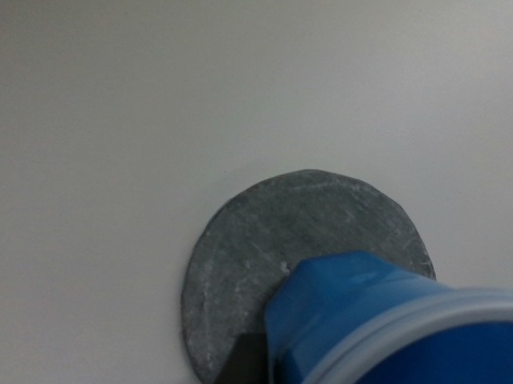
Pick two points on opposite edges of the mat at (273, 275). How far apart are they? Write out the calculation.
Real size: about 8.8 cm
Edges: (181, 333), (392, 201)
Apparent size = sqrt((392 - 181)^2 + (333 - 201)^2) = 249 px
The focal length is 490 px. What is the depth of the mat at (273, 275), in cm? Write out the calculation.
Depth = focal length * real size / apparent size = 490 * 8.8 / 249 = 17.3 cm
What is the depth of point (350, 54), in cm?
18.0
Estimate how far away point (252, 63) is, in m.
0.175
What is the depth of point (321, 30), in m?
0.179
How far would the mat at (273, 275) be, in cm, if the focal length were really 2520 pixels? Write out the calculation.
Depth = focal length * real size / apparent size = 2520 * 8.8 / 249 = 89.1 cm
